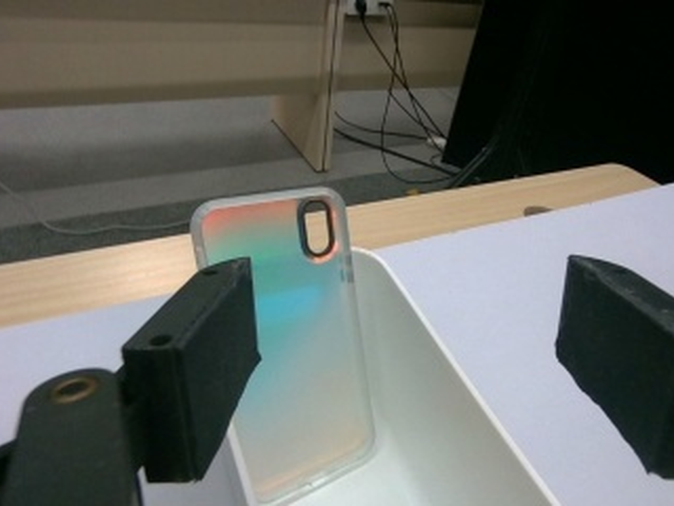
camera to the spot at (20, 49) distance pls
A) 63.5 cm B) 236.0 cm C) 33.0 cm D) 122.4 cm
D
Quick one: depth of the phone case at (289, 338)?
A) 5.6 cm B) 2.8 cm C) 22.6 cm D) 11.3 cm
C
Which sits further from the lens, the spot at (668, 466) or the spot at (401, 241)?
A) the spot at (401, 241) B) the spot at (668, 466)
A
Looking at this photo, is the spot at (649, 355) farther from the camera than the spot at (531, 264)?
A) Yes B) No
B
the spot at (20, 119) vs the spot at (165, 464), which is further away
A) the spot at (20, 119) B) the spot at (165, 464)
A
